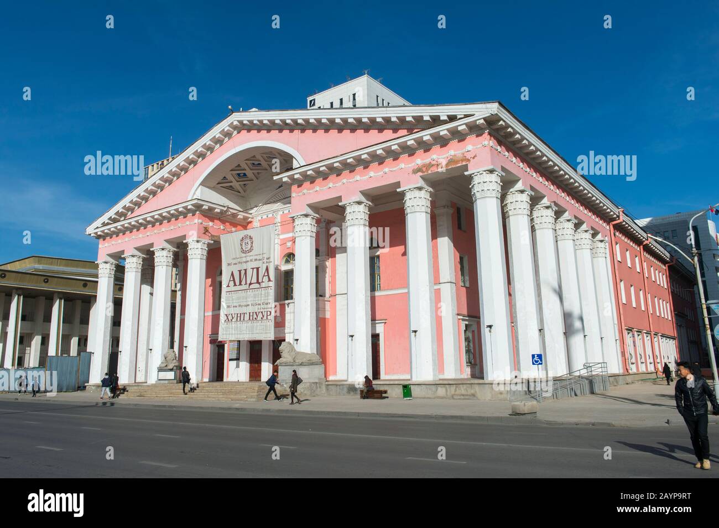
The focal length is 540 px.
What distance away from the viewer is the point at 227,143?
30953 millimetres

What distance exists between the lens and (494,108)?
20797 mm

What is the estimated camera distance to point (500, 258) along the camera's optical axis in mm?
20875

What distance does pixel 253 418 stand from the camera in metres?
17.0

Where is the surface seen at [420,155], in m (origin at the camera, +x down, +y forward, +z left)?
(-4.69, 23.25, -2.62)

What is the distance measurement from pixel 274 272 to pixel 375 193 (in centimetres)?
759

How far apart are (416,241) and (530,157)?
22.9 feet

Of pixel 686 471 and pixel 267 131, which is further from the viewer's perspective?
pixel 267 131

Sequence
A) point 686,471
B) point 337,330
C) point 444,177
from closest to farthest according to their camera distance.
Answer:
1. point 686,471
2. point 444,177
3. point 337,330

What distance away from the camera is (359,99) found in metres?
69.4

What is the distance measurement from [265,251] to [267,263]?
644 mm

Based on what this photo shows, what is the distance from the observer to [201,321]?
31234 millimetres

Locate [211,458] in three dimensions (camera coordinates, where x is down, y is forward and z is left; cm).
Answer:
(306, 849, 234)

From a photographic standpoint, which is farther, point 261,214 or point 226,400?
point 261,214

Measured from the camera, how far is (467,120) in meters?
21.2

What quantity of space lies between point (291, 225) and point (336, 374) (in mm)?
9187

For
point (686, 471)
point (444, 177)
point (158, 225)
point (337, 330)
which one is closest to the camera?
point (686, 471)

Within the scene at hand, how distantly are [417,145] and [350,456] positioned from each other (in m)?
17.0

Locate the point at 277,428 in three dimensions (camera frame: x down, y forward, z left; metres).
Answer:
(4.07, 13.30, 2.03)

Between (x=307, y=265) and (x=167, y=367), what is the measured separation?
444 inches

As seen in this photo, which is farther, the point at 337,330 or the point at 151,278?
the point at 151,278

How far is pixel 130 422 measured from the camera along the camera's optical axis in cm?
1570

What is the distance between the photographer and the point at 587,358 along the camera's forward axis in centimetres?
2858
